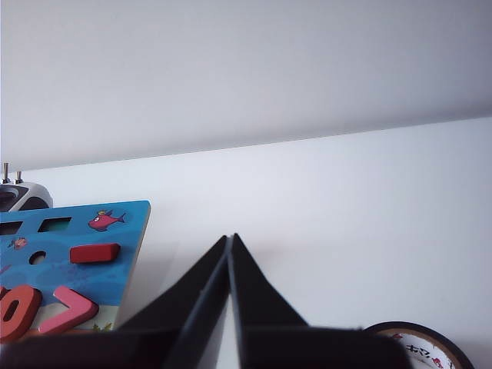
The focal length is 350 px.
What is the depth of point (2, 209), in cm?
34.9
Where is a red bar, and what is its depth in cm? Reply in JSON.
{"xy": [98, 253], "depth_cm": 24.5}
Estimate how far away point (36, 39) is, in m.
0.491
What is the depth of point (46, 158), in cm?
58.4
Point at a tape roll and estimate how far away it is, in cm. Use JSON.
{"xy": [429, 350], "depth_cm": 18.2}
